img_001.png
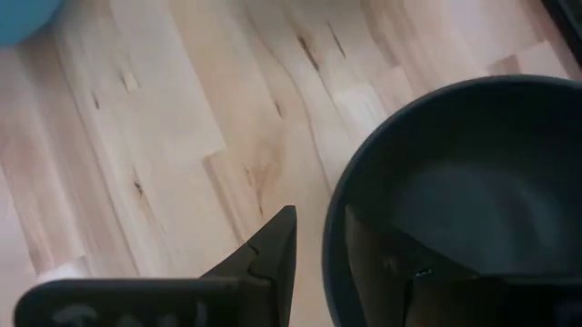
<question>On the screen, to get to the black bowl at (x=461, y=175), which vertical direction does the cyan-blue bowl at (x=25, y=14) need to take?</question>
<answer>down</answer>
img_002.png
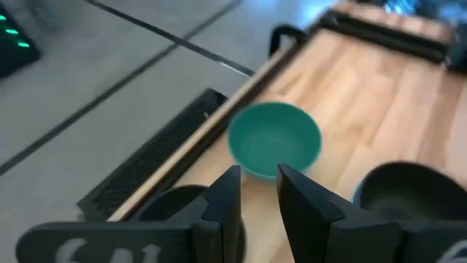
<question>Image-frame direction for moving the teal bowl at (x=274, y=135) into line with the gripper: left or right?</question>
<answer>left</answer>
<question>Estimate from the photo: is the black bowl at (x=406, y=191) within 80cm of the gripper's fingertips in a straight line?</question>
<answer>yes</answer>
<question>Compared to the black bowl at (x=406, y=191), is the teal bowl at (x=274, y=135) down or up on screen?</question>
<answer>up</answer>
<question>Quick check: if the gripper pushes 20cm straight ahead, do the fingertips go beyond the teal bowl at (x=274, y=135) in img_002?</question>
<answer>no</answer>
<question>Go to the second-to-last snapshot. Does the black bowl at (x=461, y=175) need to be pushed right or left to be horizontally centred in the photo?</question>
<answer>left</answer>
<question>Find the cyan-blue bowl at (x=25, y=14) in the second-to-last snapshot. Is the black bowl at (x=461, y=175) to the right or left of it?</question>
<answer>right</answer>
